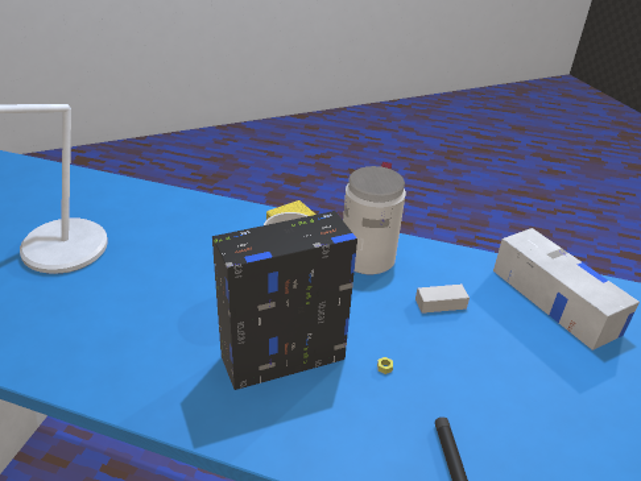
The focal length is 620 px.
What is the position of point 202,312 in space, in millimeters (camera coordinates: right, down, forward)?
(-175, 107, 899)

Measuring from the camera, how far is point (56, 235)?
1005 mm

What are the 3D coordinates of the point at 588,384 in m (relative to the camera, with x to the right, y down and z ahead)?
(0.347, 0.188, 0.832)

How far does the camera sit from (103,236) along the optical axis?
1.008 metres

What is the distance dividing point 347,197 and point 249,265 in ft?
0.970

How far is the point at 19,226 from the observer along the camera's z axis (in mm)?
1051

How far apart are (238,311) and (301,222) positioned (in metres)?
0.131

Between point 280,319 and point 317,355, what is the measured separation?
9.7cm

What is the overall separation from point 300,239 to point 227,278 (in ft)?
0.319

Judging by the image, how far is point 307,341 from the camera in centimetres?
78.9

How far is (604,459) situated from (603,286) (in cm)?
25.0

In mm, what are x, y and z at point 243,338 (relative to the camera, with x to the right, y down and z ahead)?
(-94, 118, 737)

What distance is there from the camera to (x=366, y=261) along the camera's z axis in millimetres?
967

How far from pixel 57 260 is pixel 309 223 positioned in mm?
459

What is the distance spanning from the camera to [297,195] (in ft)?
8.783

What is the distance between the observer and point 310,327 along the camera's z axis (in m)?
0.775

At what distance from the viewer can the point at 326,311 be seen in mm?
769

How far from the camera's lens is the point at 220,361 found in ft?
2.707
